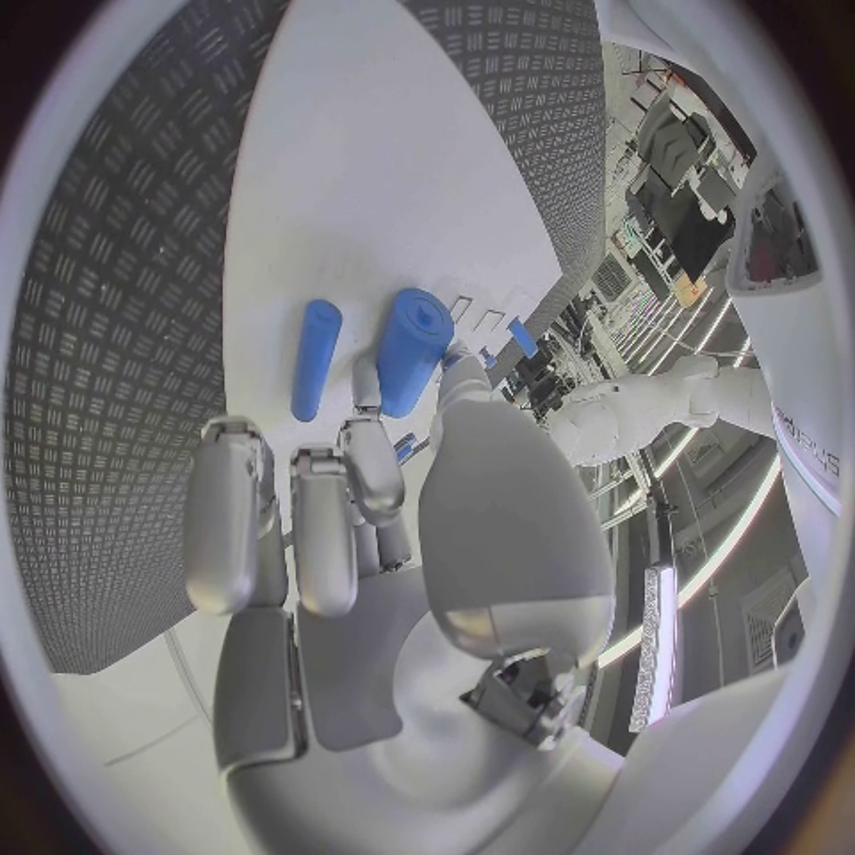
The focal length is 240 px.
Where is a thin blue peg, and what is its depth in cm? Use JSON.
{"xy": [316, 357], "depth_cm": 8.5}
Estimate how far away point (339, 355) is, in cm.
11.7
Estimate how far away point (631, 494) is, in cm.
192.8
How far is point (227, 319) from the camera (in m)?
0.062
